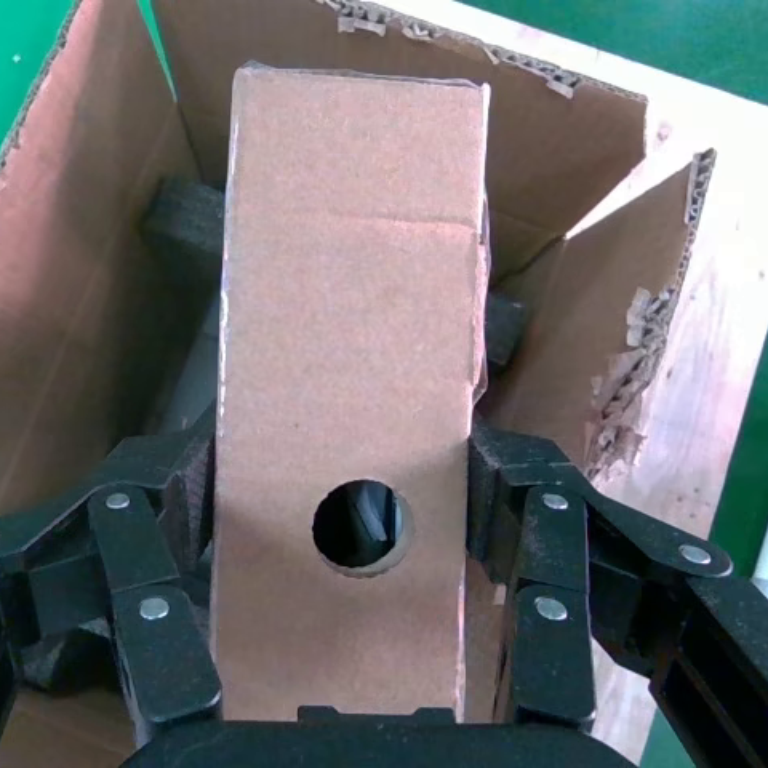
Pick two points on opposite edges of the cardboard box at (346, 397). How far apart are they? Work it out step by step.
True size: about 5.0 cm
Edge pixels: (219, 392), (473, 402)
Size in pixels = sqrt((473 - 219)^2 + (402 - 392)^2) = 254 px
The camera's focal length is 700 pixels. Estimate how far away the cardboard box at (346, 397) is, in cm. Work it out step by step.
Depth = focal length * true size / size in pixels = 700 * 5.0 / 254 = 13.8 cm
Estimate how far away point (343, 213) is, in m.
0.14
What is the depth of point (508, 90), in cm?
31.0
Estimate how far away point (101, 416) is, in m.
0.52
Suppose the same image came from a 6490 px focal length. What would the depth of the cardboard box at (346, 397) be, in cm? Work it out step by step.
Depth = focal length * true size / size in pixels = 6490 * 5.0 / 254 = 127.8 cm
